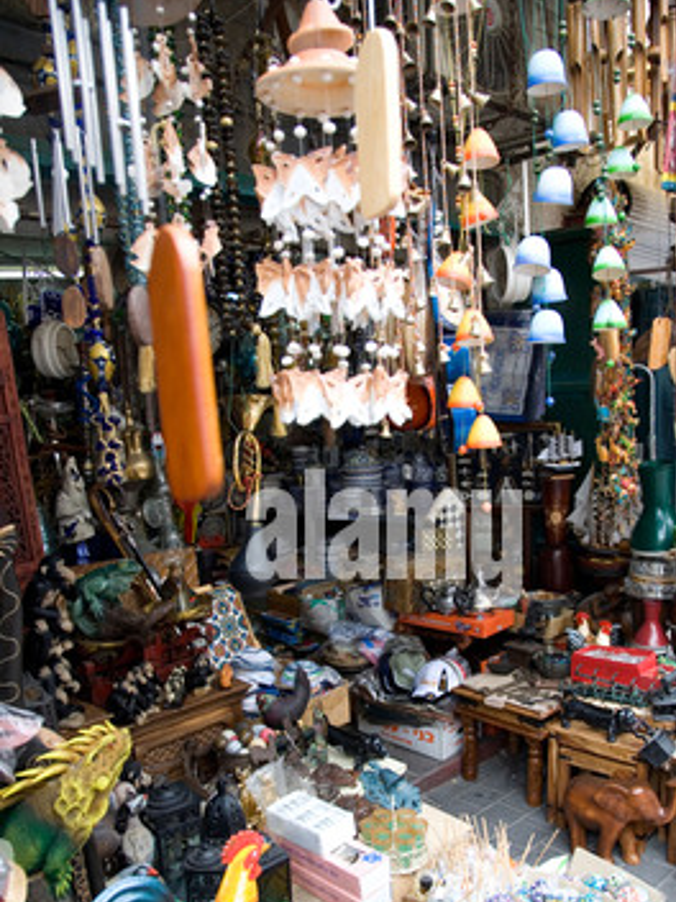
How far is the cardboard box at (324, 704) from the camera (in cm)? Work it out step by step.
Edges: (301, 717), (351, 717)
Physical size ≈ 28.6 cm
Size in pixels = 351 - 301 = 50 px
Focal length ≈ 770 px
Depth = focal length · physical size / size in pixels = 770 · 28.6 / 50 = 440.4 cm
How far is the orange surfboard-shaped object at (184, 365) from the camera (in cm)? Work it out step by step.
Edges: (168, 223), (198, 502)
Physical size ≈ 35.7 cm
Size in pixels = √((198 - 168)² + (502 - 223)²) = 281 px
Depth = focal length · physical size / size in pixels = 770 · 35.7 / 281 = 97.8 cm
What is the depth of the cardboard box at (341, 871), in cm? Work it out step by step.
Edges: (277, 839), (390, 887)
Physical size ≈ 37.5 cm
Size in pixels = √((390 - 277)² + (887 - 839)²) = 123 px
Depth = focal length · physical size / size in pixels = 770 · 37.5 / 123 = 234.8 cm
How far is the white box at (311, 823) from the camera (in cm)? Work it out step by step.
Edges: (266, 810), (355, 838)
Physical size ≈ 30.0 cm
Size in pixels = √((355 - 266)² + (838 - 810)²) = 93 px
Depth = focal length · physical size / size in pixels = 770 · 30.0 / 93 = 248.4 cm
